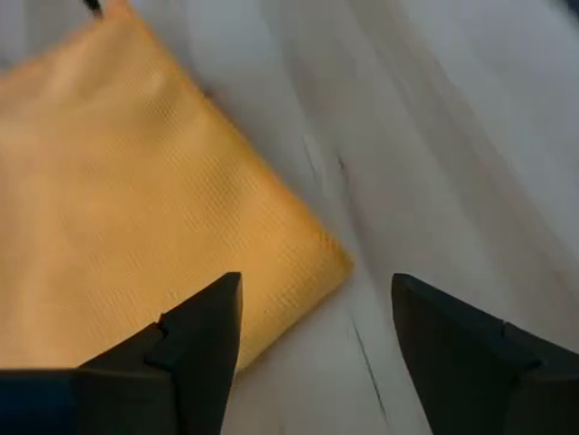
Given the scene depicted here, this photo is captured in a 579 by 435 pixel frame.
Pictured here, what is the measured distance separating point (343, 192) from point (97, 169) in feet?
0.37

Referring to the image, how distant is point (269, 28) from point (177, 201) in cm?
10.8

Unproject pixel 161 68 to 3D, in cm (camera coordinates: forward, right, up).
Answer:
(19.9, -6.6, 7.6)

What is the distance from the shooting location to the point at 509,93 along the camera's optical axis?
6.91 inches

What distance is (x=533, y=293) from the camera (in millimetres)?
138

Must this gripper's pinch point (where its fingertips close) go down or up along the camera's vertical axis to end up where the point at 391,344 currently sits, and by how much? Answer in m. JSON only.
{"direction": "down", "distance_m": 0.024}

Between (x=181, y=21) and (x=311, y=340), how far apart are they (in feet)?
0.60

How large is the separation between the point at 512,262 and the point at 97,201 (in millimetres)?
169

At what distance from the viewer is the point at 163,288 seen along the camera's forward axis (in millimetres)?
149

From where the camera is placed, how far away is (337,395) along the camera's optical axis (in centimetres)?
12.9

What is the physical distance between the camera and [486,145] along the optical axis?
0.542 ft

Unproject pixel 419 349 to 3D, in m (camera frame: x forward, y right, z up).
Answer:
(0.088, 0.029, -0.030)

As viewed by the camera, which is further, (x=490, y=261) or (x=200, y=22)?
(x=200, y=22)

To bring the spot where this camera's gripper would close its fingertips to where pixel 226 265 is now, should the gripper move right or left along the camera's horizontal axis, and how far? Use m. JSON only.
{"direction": "left", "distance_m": 0.032}

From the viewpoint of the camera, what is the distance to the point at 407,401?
4.97 inches

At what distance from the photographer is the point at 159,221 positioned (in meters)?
0.16

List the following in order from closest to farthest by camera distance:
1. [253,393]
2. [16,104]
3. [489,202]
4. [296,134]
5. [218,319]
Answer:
1. [218,319]
2. [253,393]
3. [489,202]
4. [296,134]
5. [16,104]

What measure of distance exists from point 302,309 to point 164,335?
0.08m

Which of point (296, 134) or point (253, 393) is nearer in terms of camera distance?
point (253, 393)

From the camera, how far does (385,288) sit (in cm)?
14.3

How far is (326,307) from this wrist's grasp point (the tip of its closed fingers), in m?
0.04

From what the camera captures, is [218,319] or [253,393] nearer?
[218,319]

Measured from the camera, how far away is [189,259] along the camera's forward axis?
15.3cm

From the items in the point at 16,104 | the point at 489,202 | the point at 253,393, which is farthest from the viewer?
the point at 16,104

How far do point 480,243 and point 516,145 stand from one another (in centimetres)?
4.9

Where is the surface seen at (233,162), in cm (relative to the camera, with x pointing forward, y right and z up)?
(16.8, -2.4, 2.4)

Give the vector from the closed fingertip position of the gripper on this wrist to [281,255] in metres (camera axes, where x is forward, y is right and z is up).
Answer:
(0.035, -0.011, 0.006)
